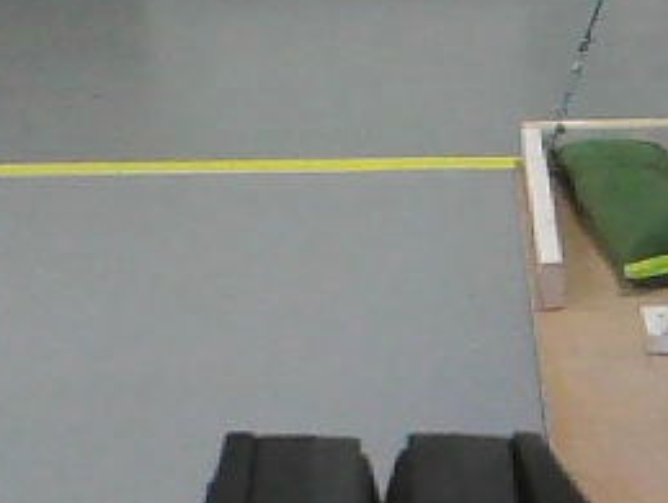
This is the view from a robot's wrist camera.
Operator: What's the camera depth reading for point x=419, y=243? No need to be exact. Say it as you would aloud.
Robot: Two hundred sixteen centimetres.
Operator: Would point x=83, y=197 be more than 600 centimetres from the camera in this shot? Yes or no?
Robot: No.
Operator: Depth of point x=398, y=215 from the viewer? No need to be exact. Say it as you would aloud.
Robot: Two hundred twenty-six centimetres.
Operator: Quick one: depth of point x=39, y=109? No need to be exact. Say it as you would aloud.
Robot: Two hundred eighty-eight centimetres.
Operator: Point x=174, y=256: less than 350 centimetres from camera? Yes or no?
Robot: Yes.
Operator: Where along the depth axis is point x=212, y=11, counting from the camera? No need to be exact. Say it as you would aloud.
Robot: Three hundred forty-four centimetres.
